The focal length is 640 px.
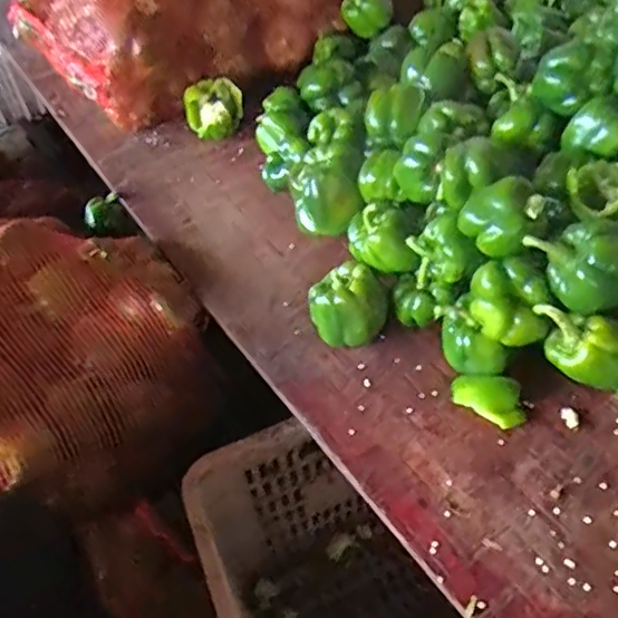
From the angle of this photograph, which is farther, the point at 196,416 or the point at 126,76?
the point at 126,76

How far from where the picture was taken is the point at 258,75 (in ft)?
3.770

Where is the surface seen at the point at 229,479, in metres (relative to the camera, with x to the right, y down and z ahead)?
(-0.085, 0.182, 0.688)

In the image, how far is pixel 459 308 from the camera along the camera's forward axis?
607mm

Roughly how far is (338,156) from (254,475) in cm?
37.5

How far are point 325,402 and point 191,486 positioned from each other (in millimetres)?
164

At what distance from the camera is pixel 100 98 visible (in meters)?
0.984

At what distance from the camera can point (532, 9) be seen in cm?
91.3

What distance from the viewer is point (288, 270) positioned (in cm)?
76.4

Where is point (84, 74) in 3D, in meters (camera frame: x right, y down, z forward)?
(-0.357, -0.373, 1.024)

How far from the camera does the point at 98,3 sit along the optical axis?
963mm

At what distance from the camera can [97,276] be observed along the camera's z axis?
0.773 metres

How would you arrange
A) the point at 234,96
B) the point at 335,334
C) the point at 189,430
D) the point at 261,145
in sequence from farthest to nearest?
the point at 234,96
the point at 261,145
the point at 189,430
the point at 335,334

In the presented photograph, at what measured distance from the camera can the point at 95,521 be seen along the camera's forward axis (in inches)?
25.15

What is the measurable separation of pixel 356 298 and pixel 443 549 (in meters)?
0.237

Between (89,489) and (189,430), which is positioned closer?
(89,489)

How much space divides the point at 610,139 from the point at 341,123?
1.100 ft

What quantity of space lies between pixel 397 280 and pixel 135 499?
0.358 meters

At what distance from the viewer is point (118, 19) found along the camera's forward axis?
956 mm

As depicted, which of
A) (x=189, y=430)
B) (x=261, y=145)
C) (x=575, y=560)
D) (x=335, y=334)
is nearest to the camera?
(x=575, y=560)

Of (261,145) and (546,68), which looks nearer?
(546,68)

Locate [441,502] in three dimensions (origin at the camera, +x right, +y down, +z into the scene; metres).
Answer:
(0.111, 0.163, 0.542)

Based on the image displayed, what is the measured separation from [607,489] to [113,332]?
0.507 metres
